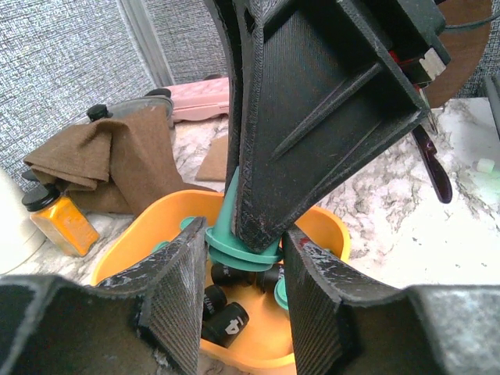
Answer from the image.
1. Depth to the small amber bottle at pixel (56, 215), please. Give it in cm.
39.4 cm from the camera.
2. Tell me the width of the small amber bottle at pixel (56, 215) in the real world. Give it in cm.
About 5.3 cm, judging by the image.
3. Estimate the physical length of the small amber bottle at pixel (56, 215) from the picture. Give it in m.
0.110 m end to end.
